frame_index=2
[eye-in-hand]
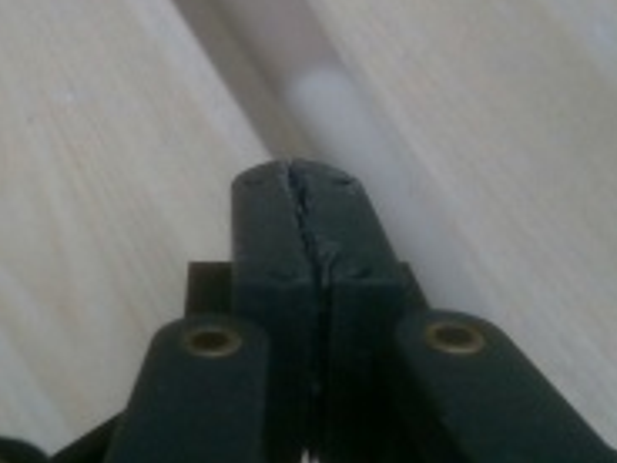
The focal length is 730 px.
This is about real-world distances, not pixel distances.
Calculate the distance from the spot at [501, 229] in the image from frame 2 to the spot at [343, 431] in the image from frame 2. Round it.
12 cm
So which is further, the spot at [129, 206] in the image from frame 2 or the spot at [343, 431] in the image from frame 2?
the spot at [129, 206] in the image from frame 2
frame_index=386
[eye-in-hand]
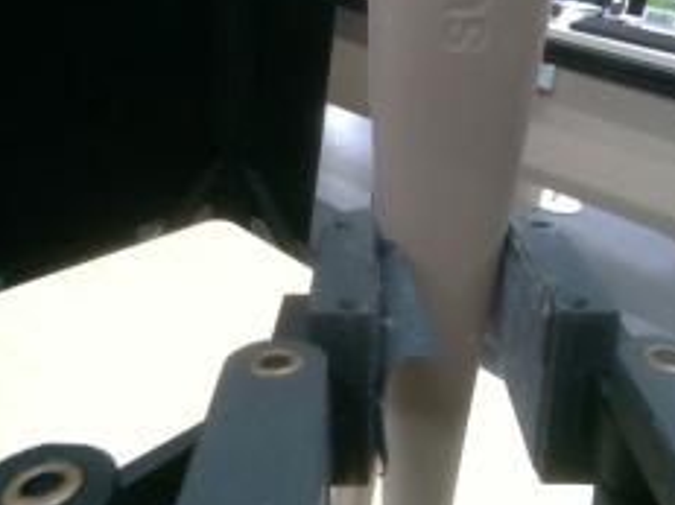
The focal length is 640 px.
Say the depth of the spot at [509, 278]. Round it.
9 cm
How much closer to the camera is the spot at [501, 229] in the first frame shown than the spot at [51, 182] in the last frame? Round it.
126 cm
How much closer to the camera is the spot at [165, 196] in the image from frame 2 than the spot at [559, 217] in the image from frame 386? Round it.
221 cm
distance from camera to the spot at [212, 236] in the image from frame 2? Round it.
19 cm
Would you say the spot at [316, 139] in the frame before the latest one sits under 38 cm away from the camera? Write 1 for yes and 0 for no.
1
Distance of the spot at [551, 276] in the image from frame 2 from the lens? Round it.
20 cm
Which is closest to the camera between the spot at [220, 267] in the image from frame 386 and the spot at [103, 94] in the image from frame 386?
the spot at [220, 267] in the image from frame 386
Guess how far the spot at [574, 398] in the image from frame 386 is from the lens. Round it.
8 cm
